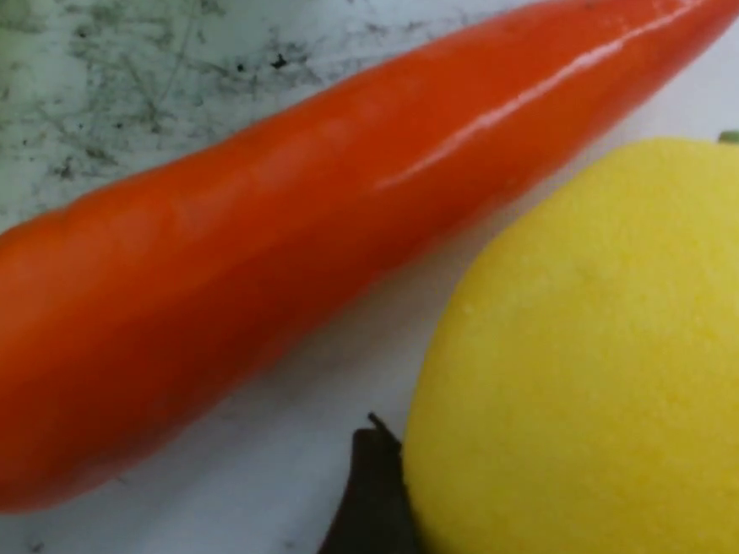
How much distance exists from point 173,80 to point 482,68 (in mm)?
58

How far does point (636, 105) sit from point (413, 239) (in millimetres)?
38

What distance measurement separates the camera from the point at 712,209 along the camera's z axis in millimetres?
79

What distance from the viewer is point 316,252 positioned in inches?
4.13

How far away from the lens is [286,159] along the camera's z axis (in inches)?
4.10

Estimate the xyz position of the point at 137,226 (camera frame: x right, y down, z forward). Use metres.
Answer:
(-0.031, -0.007, 0.102)

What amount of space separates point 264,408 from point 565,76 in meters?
0.07

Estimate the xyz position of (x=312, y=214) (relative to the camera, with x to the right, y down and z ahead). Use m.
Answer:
(-0.008, -0.009, 0.103)

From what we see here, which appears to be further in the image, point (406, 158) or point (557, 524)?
point (406, 158)

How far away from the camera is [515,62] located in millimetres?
107

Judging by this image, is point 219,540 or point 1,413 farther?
point 219,540

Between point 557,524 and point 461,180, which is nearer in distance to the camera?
point 557,524

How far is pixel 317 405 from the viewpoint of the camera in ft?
0.43

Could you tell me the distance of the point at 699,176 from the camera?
81 millimetres

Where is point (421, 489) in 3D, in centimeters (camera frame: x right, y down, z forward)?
(0.6, 2.5, 9.0)

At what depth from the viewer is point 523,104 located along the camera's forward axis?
4.19 inches

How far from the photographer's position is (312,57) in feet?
0.44

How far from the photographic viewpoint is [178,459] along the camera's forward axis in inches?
5.25

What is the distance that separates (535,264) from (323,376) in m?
0.06

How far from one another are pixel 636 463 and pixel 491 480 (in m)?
0.01

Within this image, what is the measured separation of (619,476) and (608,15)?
0.07m
